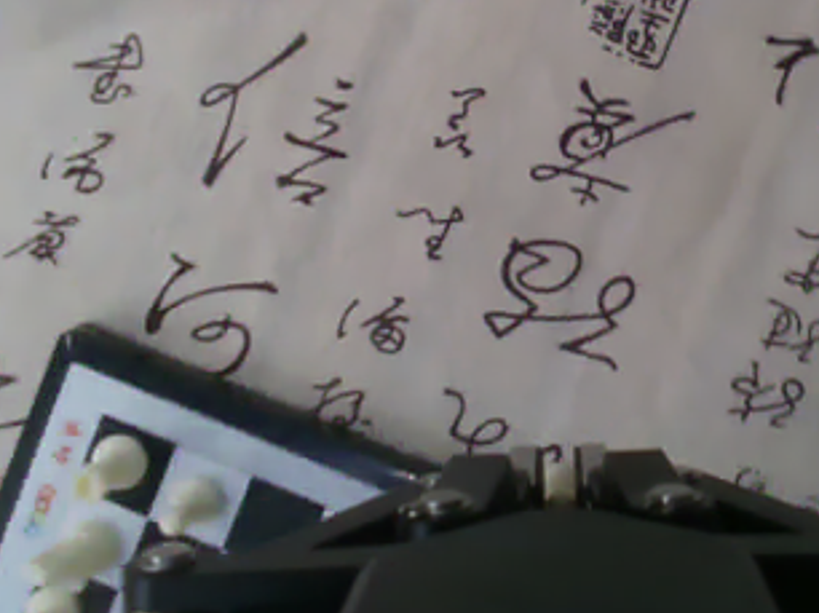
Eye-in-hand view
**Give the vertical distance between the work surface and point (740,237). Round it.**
0 inches

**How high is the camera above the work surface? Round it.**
14 inches

